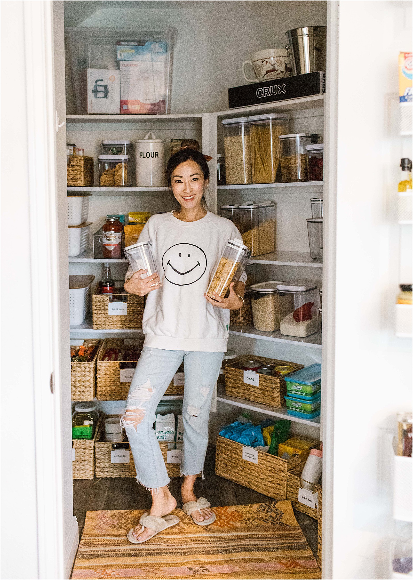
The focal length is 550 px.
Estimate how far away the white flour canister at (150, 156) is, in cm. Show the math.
Endpoints: (149, 131), (150, 186)
True span ≈ 29.8 cm
Span in the image = √((150 - 149)² + (186 - 131)²) = 55 px
Depth = focal length × true span / span in the image = 550 × 29.8 / 55 = 298.0 cm
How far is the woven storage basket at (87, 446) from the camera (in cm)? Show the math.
Endpoints: (100, 411), (90, 479)
True span ≈ 37.7 cm
Span in the image = √((100 - 90)² + (479 - 411)²) = 69 px
Depth = focal length × true span / span in the image = 550 × 37.7 / 69 = 300.5 cm
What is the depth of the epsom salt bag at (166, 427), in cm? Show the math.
Endpoints: (168, 413), (168, 441)
True span ≈ 15.5 cm
Span in the image = 441 - 413 = 28 px
Depth = focal length × true span / span in the image = 550 × 15.5 / 28 = 304.5 cm
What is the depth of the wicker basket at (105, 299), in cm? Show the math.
Endpoints: (92, 308), (144, 308)
True span ≈ 28.6 cm
Span in the image = 144 - 92 = 52 px
Depth = focal length × true span / span in the image = 550 × 28.6 / 52 = 302.5 cm
